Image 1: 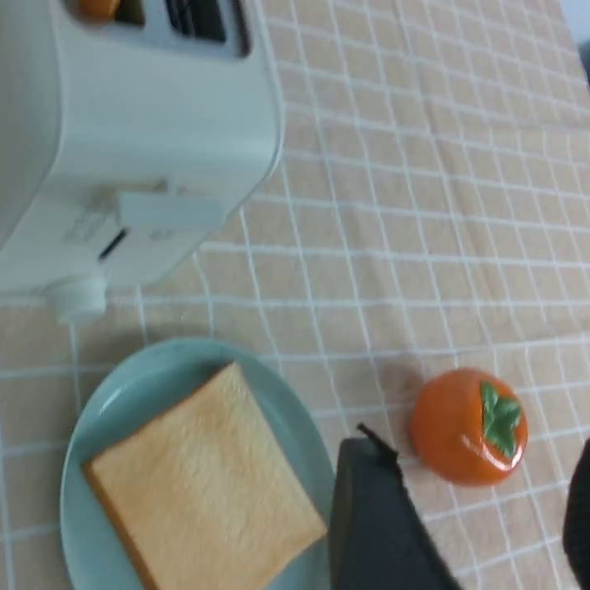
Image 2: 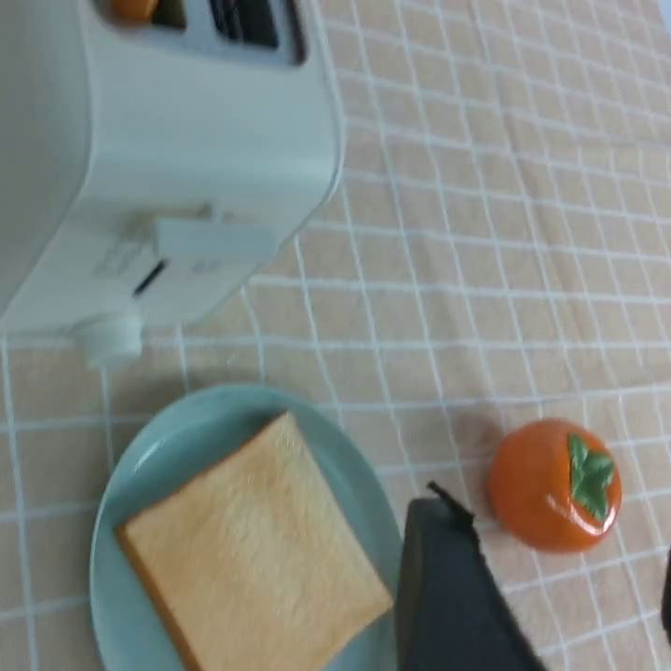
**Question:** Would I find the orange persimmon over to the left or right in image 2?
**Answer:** right

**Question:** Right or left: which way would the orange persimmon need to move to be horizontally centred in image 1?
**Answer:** left

